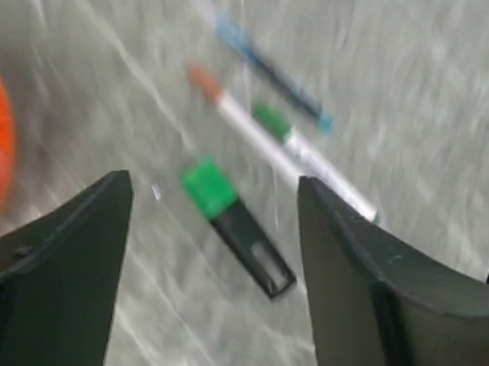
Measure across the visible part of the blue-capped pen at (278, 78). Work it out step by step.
Actual size ~ 13.8 cm
Endpoints: (196, 1), (330, 128)
Size in pixels = sqrt((330 - 196)**2 + (128 - 1)**2) = 185 px
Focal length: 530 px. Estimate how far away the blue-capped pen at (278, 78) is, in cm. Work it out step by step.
Depth = focal length * actual size / size in pixels = 530 * 13.8 / 185 = 39.5 cm
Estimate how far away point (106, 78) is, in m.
0.361
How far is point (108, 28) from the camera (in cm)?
36.9
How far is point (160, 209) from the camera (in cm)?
35.2
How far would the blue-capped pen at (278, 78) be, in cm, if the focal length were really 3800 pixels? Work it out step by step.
Depth = focal length * actual size / size in pixels = 3800 * 13.8 / 185 = 283.5 cm
